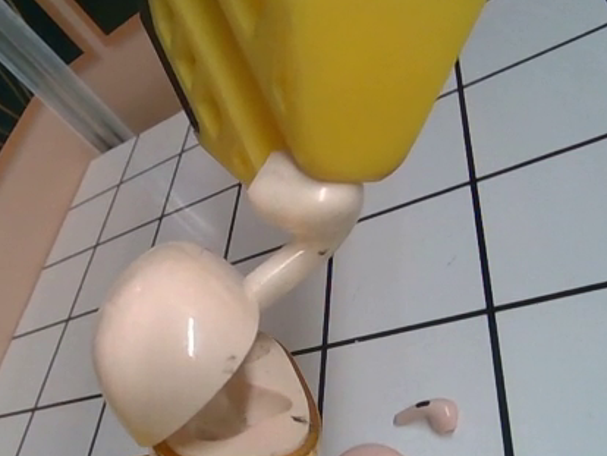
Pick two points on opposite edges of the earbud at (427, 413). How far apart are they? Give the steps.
Actual size: about 2.6 cm
Opposite edges: (406, 409), (458, 419)
Size in pixels = sqrt((458 - 406)^2 + (419 - 409)^2) = 53 px
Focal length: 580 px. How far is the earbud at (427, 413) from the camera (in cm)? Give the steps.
Distance from the camera = focal length * actual size / size in pixels = 580 * 2.6 / 53 = 28.5 cm
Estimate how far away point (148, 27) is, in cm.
13.3
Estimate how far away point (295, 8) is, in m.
0.07
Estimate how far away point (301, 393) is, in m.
0.08
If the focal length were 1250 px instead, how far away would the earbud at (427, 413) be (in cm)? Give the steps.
Distance from the camera = focal length * actual size / size in pixels = 1250 * 2.6 / 53 = 61.3 cm
